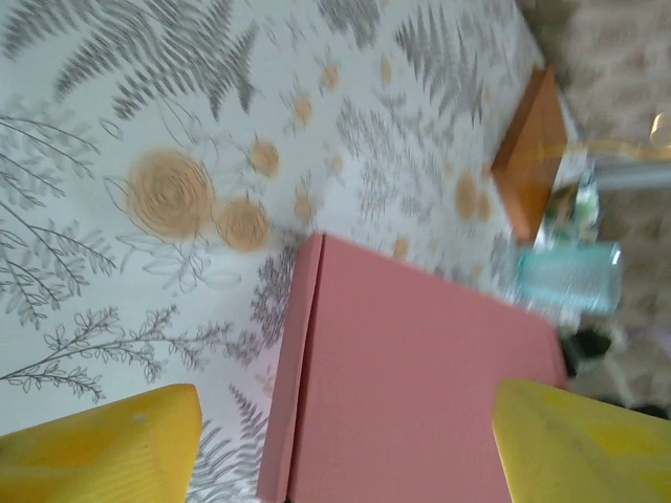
finger-to-pink box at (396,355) gap: 0.130 m
the wooden block at (525,178) horizontal side vs hand: right
gripper approach distance the wooden block at (525,178): 0.391 m
